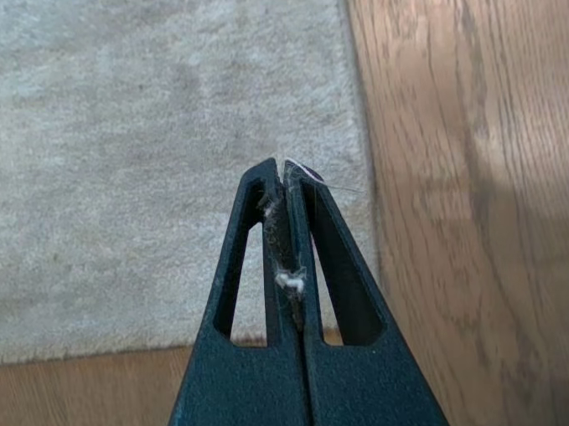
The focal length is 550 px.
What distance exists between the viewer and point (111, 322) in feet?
1.882

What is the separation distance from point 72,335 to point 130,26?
1.108 feet

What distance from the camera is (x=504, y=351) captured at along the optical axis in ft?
1.853

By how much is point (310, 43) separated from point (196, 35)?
11.7cm

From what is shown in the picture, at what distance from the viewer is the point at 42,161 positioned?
0.573m

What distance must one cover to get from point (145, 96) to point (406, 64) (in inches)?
10.53

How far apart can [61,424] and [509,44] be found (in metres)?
0.619

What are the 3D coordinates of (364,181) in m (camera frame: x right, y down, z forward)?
(0.078, -0.032, 0.552)

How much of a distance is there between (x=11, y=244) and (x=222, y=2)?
0.347 m

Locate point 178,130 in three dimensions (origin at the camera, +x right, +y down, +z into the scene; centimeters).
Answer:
(-11.1, -8.5, 56.2)

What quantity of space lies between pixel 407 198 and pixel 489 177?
0.081m

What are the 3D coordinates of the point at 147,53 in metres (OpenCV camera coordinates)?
(-0.144, -0.167, 0.560)

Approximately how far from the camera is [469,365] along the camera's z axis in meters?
0.568

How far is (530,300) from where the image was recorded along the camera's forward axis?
0.561 metres

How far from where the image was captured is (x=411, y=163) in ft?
1.839

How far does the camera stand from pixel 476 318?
1.854 ft

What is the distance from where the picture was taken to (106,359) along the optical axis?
1.924 feet

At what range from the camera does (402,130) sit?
0.559 m
